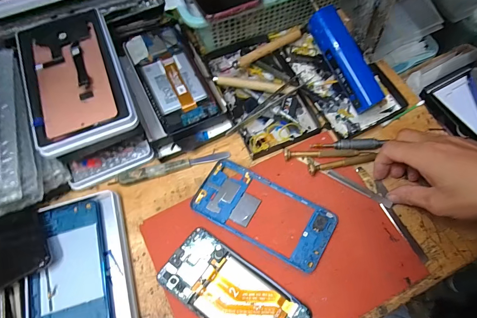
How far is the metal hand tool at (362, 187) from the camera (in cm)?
35.2
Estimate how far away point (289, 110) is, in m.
0.386
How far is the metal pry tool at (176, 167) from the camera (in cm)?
36.2
